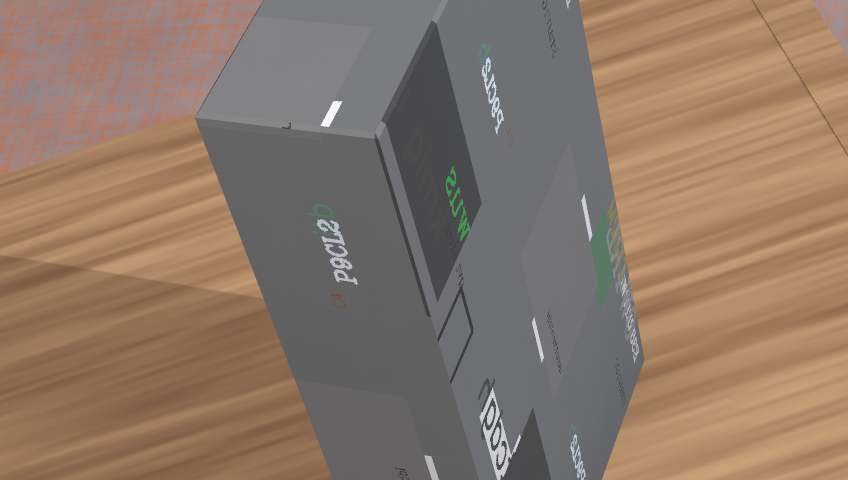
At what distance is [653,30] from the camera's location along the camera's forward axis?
0.617 m

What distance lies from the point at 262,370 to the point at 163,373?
29mm

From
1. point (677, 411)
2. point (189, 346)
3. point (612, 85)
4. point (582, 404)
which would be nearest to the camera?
point (582, 404)

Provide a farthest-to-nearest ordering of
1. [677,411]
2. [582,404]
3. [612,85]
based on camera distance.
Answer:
[612,85] → [677,411] → [582,404]

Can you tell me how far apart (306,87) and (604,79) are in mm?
258

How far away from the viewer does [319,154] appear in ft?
1.173

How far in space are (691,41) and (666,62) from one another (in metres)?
0.011

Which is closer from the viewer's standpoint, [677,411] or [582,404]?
[582,404]

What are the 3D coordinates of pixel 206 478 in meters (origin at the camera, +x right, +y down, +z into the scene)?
(-0.057, 0.063, 0.532)

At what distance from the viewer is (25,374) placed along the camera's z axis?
57.0 centimetres

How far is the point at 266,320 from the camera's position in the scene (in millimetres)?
566

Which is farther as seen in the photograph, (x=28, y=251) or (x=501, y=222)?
(x=28, y=251)

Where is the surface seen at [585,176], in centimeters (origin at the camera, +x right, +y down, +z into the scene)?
(3.7, -1.4, 46.1)

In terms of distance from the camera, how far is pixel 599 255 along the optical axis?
479mm

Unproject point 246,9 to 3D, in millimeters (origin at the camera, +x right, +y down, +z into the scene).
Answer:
(-104, -134, 1181)

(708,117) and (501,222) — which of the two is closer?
(501,222)

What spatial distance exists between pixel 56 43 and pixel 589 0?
24.56 inches

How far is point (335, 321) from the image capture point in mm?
395

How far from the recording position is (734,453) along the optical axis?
1.655 feet

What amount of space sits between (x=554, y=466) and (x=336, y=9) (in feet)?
0.464

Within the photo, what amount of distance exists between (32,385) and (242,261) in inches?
2.72

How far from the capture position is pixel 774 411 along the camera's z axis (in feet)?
1.676

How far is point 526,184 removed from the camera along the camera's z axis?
1.391ft
